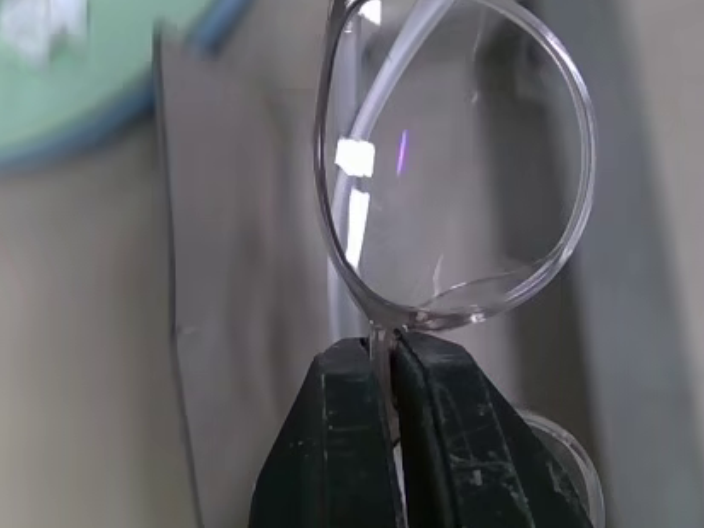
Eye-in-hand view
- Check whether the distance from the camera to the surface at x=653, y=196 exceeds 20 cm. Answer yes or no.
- No
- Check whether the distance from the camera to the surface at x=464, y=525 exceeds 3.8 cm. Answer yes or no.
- Yes
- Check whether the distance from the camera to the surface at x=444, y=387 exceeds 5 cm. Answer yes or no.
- Yes
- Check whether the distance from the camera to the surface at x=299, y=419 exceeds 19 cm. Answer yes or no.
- No
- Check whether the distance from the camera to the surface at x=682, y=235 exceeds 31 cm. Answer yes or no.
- No
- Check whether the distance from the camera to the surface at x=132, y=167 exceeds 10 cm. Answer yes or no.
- Yes
